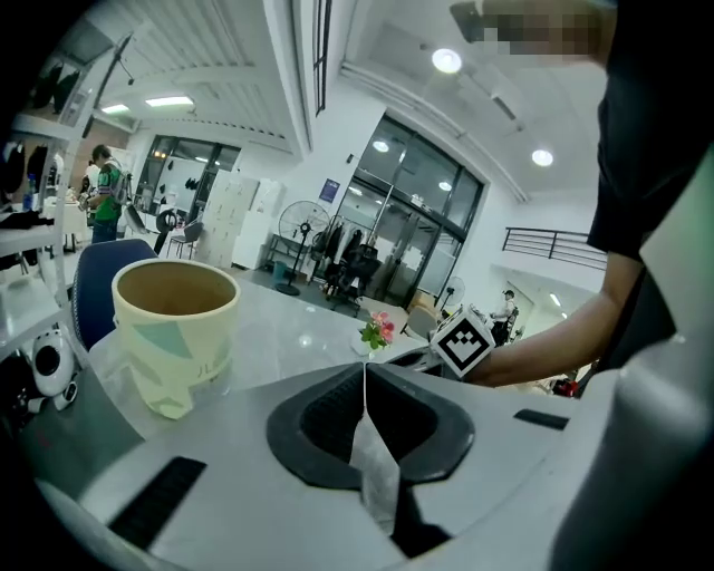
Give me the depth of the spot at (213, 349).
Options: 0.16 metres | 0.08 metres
0.16 metres
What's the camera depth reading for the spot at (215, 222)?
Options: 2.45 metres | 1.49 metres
2.45 metres
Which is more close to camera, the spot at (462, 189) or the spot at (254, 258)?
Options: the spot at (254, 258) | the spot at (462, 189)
the spot at (254, 258)
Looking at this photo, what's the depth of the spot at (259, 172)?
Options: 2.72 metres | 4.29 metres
2.72 metres
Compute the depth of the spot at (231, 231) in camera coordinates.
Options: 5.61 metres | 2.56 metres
2.56 metres
